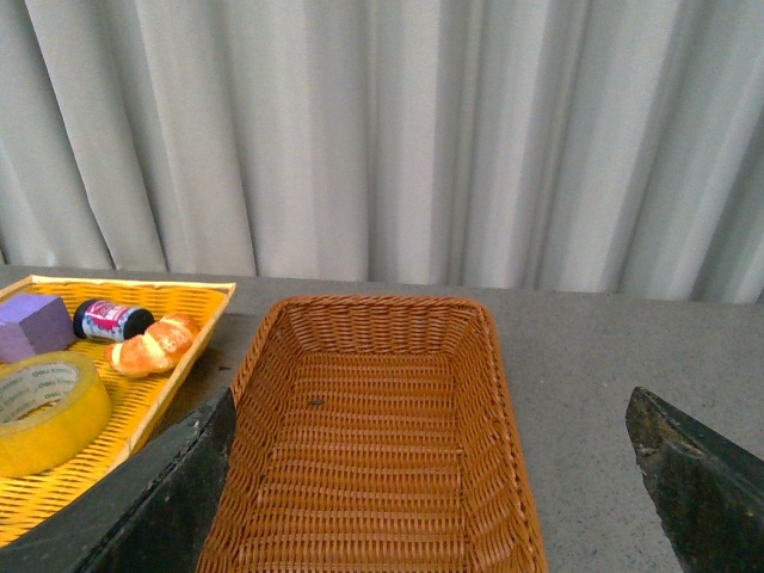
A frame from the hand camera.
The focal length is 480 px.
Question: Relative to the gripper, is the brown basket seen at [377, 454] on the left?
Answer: yep

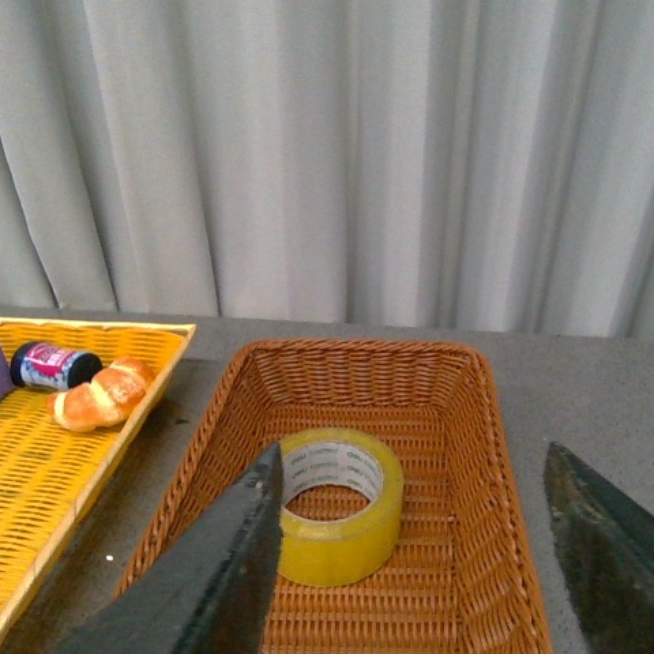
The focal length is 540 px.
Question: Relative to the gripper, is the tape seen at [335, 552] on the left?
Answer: yep

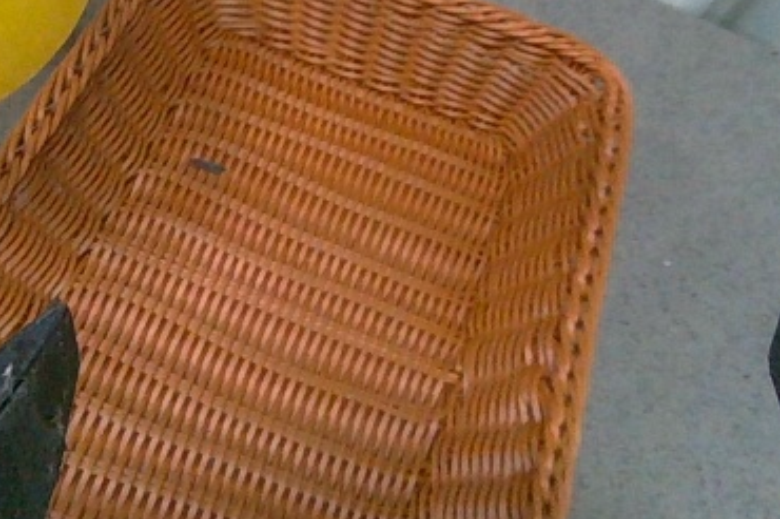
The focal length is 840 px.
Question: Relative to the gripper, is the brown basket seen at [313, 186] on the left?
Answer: yep

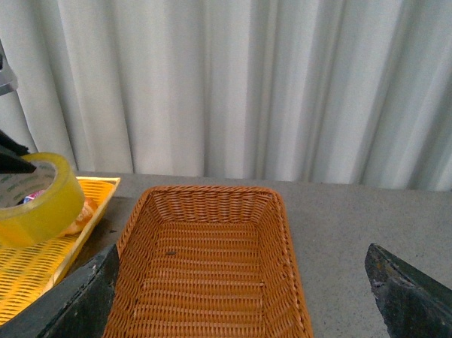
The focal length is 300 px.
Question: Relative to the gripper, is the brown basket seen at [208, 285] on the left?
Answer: yep

